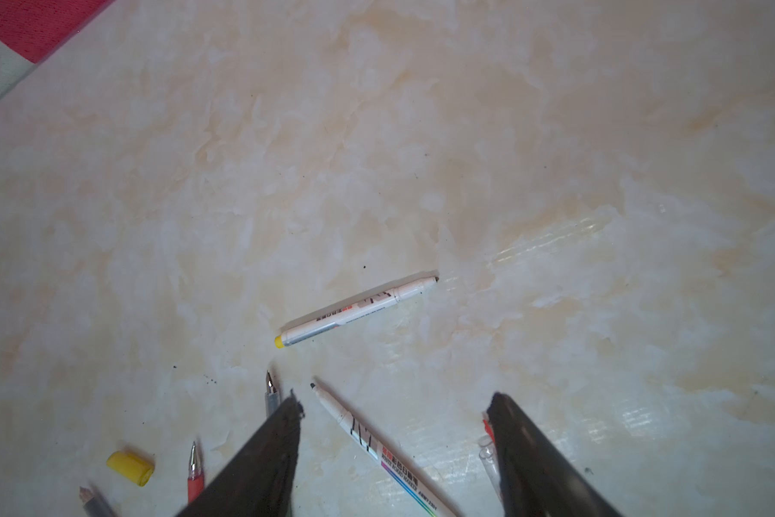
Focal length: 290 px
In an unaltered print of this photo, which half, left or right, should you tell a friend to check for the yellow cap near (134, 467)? left
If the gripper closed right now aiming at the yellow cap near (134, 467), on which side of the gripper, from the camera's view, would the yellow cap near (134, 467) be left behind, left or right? left
